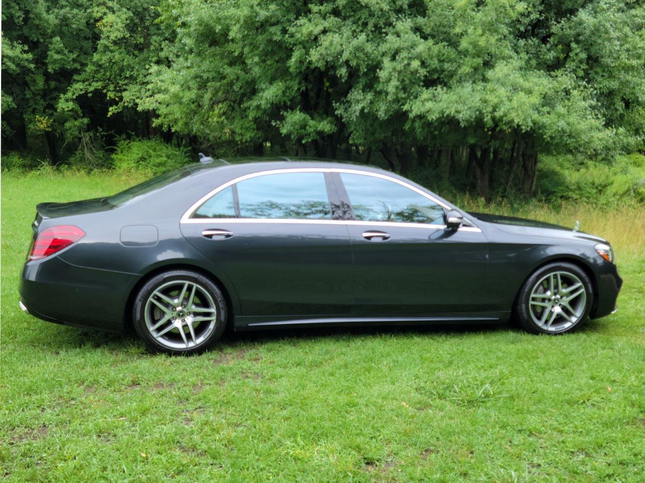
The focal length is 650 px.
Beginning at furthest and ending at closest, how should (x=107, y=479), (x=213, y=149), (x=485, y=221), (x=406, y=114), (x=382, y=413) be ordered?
(x=213, y=149) → (x=406, y=114) → (x=485, y=221) → (x=382, y=413) → (x=107, y=479)

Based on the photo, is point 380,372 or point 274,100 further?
point 274,100

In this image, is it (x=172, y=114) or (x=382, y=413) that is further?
(x=172, y=114)

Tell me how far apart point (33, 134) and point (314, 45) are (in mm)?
21341

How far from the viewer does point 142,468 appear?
3426 millimetres

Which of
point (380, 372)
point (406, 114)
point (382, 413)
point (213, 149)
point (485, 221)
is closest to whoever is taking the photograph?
point (382, 413)

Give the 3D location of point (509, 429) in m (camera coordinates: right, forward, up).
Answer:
(1.15, 3.96, -1.15)

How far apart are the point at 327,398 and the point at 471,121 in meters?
9.86

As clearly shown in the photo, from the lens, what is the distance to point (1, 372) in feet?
15.5

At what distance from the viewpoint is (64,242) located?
5.05m

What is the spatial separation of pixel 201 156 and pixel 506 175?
1573cm

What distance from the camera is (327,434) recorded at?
384 cm

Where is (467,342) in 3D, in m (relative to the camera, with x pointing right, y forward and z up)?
(1.28, 5.70, -0.89)

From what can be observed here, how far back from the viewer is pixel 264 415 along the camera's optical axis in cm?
407

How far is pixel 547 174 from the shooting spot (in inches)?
854

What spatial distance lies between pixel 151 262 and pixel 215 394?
128 centimetres

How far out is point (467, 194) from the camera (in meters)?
17.6

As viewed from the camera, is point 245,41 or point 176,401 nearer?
point 176,401

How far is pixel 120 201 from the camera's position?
18.1 feet

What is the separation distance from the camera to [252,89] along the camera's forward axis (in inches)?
719

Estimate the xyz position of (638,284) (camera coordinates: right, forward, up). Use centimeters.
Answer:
(417, 851, -56)

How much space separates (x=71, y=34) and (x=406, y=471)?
1068 inches

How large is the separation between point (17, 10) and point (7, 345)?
2377 cm
